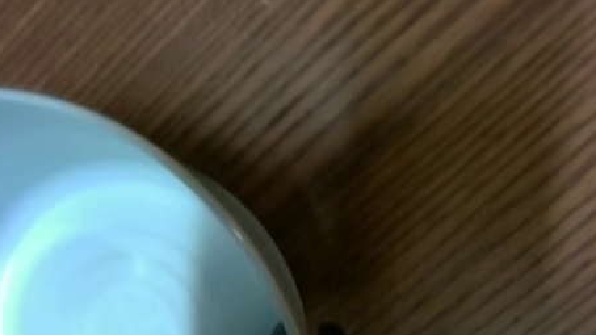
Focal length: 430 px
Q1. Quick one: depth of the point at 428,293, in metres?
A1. Approximately 0.105 m.

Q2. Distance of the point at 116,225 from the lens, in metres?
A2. The camera is 0.110 m from the point at 116,225.

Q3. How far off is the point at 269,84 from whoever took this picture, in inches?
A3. Approximately 4.3 in.

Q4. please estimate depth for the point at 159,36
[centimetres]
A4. 11.2 cm.

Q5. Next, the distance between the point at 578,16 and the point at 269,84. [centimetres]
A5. Roughly 7.4 cm.

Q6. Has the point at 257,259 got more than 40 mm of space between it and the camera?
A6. yes

